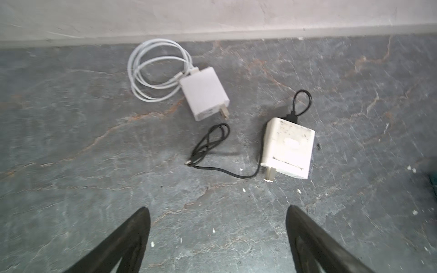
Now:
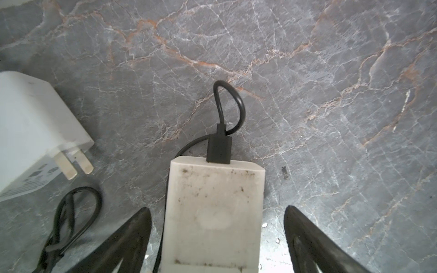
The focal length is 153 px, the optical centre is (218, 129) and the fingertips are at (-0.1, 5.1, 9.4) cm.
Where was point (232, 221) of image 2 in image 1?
[299, 147]
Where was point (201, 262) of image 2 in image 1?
[284, 161]
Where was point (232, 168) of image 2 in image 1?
[301, 126]
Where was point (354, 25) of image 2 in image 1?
[360, 85]
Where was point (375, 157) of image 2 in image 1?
[368, 152]
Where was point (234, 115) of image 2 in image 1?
[300, 108]
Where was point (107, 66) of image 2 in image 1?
[237, 75]
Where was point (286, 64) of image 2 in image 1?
[323, 95]
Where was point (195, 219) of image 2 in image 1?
[283, 142]
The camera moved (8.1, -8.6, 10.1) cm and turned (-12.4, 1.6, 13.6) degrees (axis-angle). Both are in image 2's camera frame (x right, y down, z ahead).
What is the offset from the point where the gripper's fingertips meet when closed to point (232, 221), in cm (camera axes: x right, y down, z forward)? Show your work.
Match in image 1: (299, 147)
Lens distortion: small
With the camera's turn undone = (299, 147) rotated by (12.4, -1.6, -13.6) degrees = (293, 95)
Parallax in y = 95 - 221 = -126 px
Pixels from centre = 95 - 129 = -34 px
Depth = (focal length × move down - pixels from centre × move ahead) / parallax = (153 × (-8.6) - (-34) × 10.1) / (-126) = (-1315.8 - (-343.4)) / (-126) = -972.4 / (-126) = 7.7 cm
Right of the camera ≈ 0.7 cm
Down from the camera ≈ 4.4 cm
Offset = (right, down, depth) - fingertips = (0.7, 4.4, 7.7) - (-0.1, 5.1, 9.4) = (0.8, -0.7, -1.7) cm
Between the fingers? maybe
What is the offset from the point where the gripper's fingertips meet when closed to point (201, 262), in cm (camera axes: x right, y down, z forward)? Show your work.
Match in image 1: (284, 161)
Lens distortion: small
With the camera's turn undone = (284, 161) rotated by (12.4, -1.6, -13.6) degrees = (280, 112)
Parallax in y = 112 - 262 = -150 px
Pixels from centre = 112 - 129 = -17 px
Depth = (focal length × move down - pixels from centre × move ahead) / parallax = (153 × (-8.6) - (-17) × 10.1) / (-150) = (-1315.8 - (-171.7)) / (-150) = -1144.1 / (-150) = 7.6 cm
Right of the camera ≈ -0.9 cm
Down from the camera ≈ 6.2 cm
Offset = (right, down, depth) - fingertips = (-0.9, 6.2, 7.6) - (-0.1, 5.1, 9.4) = (-0.8, 1.1, -1.8) cm
Between the fingers? yes
